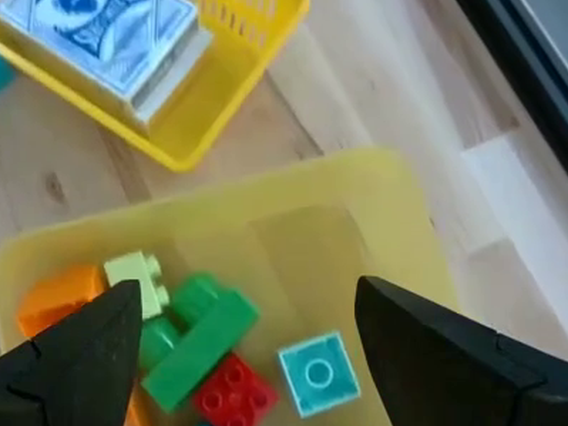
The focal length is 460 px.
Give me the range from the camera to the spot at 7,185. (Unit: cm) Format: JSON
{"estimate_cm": 24.5}
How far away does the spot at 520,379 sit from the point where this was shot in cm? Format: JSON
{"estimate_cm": 6.8}
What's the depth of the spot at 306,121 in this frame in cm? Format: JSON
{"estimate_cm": 28.3}
